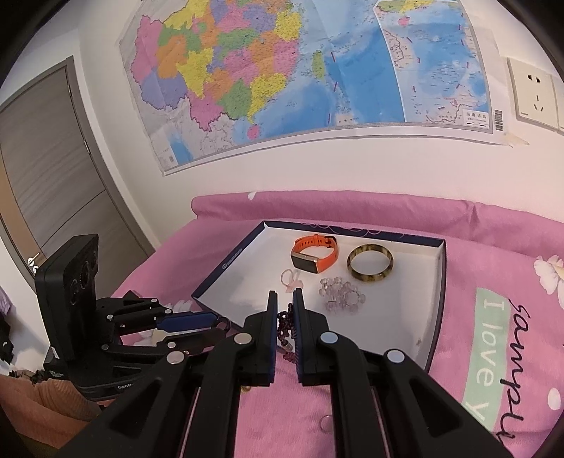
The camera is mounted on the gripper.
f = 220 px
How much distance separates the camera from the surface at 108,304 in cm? 16.3 cm
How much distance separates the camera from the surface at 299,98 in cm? 28.9 cm
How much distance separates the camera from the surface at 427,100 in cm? 18.7 cm
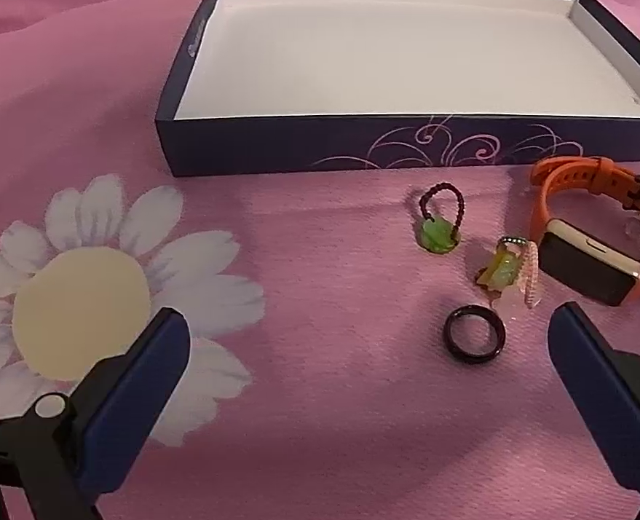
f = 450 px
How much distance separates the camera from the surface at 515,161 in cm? 19.4 cm
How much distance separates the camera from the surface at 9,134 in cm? 21.4 cm
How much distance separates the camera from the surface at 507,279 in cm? 15.3 cm
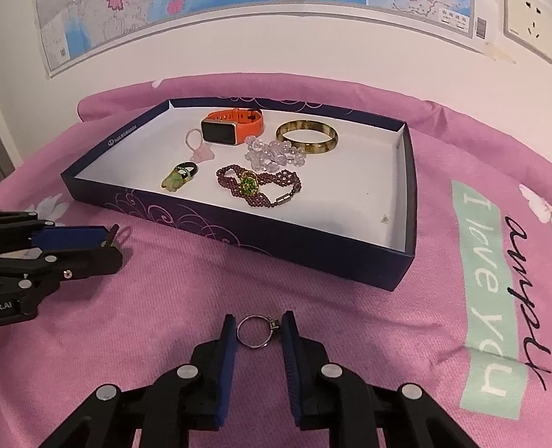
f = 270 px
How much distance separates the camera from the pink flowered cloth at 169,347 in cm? 11.4 cm
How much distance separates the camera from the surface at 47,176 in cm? 26.4 cm
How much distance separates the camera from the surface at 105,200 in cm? 18.7 cm
